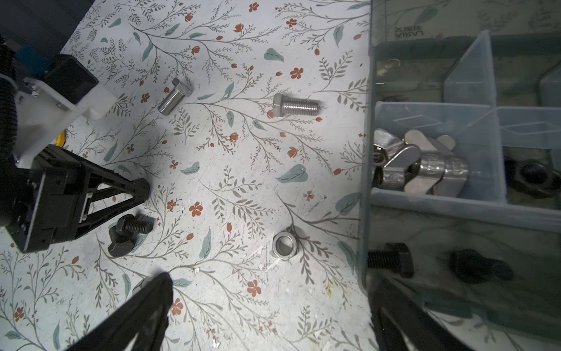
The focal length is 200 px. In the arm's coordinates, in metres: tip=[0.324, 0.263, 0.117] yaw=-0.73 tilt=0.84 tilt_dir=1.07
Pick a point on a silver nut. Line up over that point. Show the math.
Silver nut: pixel (285, 246)
Where the gripper would land: (294, 264)
Error right in the image ~ -0.008 m
Error up in the image ~ 0.016 m
Image right, in the arm's axes = (cos(yaw), sin(yaw)) = (cos(-0.73), sin(-0.73)) = (0.745, -0.667)
Image up, in the arm's axes = (-sin(yaw), cos(yaw)) = (0.667, 0.745)
Move = error right * image right + error up * image up = -0.008 * (0.745, -0.667) + 0.016 * (0.667, 0.745) = (0.005, 0.017) m
New position = tip + move = (0.324, 0.263) + (0.005, 0.017) = (0.329, 0.280) m
Distance to move = sqrt(0.005**2 + 0.017**2) = 0.018 m
Lined up before the move (within 0.02 m)? 0.018 < 0.02, so yes
